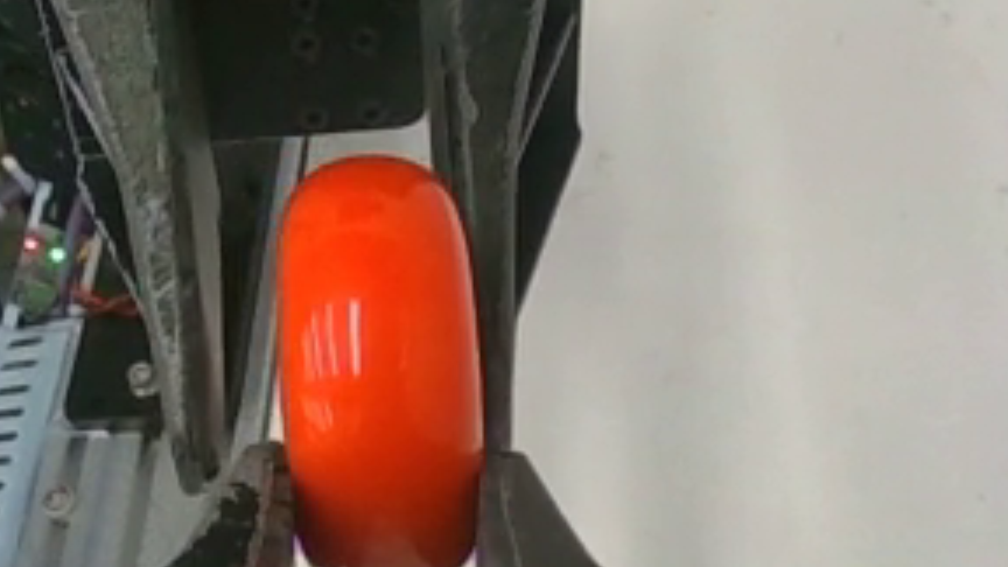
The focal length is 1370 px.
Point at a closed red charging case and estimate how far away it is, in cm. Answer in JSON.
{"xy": [386, 376], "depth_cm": 13.0}
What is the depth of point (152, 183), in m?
0.178
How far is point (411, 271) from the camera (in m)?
0.134
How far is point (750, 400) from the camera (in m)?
0.453
